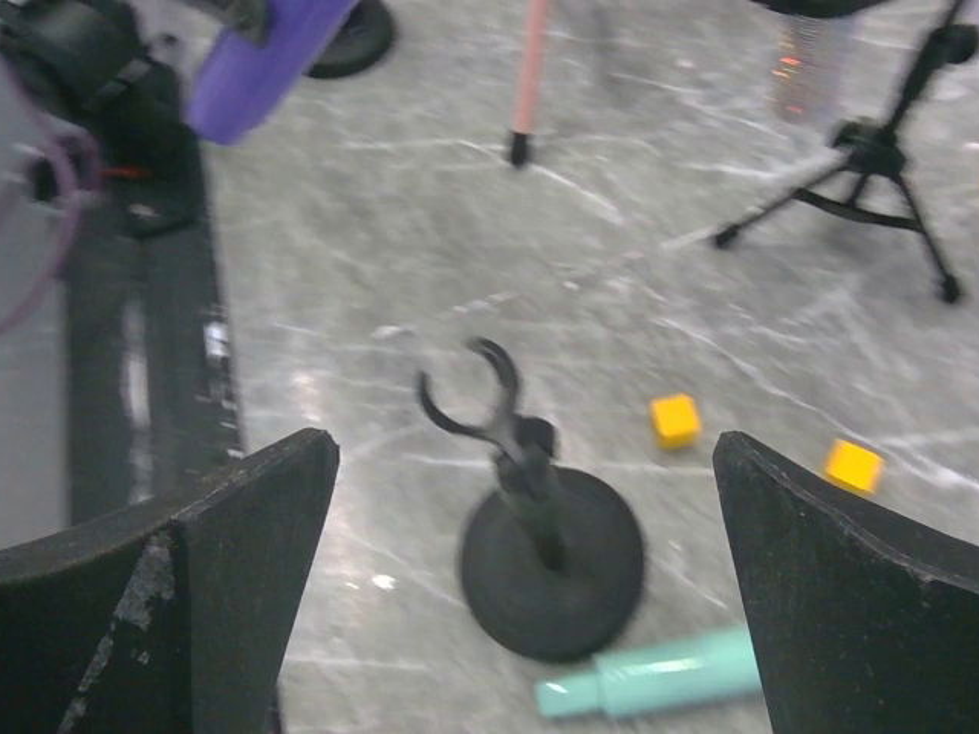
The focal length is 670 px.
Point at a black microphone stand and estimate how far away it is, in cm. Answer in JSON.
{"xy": [865, 138], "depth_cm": 44.2}
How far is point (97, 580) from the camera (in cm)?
7.4
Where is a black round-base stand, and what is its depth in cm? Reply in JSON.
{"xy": [360, 46], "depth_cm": 61.3}
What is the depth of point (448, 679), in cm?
38.4
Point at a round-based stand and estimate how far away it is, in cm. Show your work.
Location: (549, 612)
Edges: (468, 604), (641, 534)
Apparent span = sqrt((641 - 468)^2 + (604 - 534)^2) = 187 px
Physical span ≈ 11.1 cm
Depth = focal length * physical span / apparent span = 670 * 11.1 / 187 = 39.8 cm
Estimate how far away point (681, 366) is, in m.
0.466
